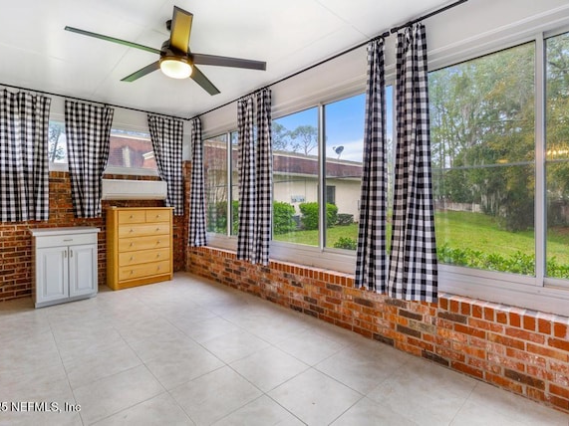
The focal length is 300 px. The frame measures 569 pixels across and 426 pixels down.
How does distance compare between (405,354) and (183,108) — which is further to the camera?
(183,108)

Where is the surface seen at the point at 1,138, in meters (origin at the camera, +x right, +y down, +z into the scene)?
(-3.37, -0.88, 3.63)

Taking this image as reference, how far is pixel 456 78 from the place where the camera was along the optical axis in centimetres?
237

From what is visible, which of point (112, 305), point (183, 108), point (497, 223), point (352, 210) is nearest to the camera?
point (497, 223)

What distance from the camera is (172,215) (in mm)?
4924

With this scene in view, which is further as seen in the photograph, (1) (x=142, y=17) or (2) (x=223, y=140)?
(2) (x=223, y=140)

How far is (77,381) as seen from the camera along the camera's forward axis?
82.5 inches

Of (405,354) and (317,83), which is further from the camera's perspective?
(317,83)

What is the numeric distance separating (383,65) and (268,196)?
71.3 inches

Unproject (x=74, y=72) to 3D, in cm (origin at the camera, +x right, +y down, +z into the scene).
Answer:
(-232, -155, 335)

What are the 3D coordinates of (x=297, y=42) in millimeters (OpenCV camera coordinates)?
(119, -1563, 2751)

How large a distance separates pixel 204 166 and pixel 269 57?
8.46ft

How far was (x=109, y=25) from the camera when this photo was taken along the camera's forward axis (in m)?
2.46

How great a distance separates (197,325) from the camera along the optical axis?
3020 mm

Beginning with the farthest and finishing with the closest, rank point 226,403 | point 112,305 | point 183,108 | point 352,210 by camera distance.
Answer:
point 183,108, point 112,305, point 352,210, point 226,403

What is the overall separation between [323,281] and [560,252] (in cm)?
184

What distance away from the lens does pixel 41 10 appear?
7.54 ft

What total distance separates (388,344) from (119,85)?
4.13m

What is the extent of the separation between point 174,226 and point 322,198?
10.0 feet

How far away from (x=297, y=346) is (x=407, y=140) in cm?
192

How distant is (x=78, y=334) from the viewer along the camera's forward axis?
2824 mm

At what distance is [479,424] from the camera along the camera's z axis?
167 centimetres

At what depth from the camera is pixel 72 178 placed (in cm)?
414
